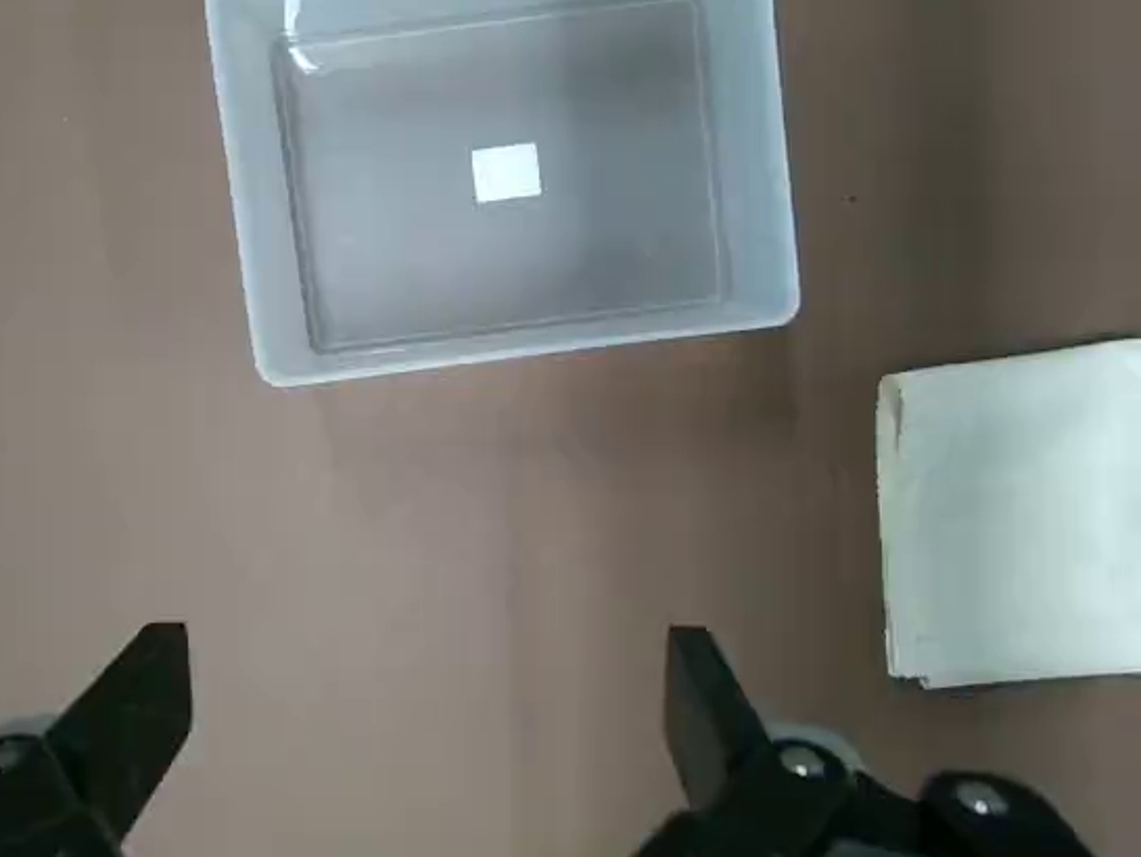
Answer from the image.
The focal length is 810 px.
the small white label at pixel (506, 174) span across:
4.4 cm
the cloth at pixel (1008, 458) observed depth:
56.4 cm
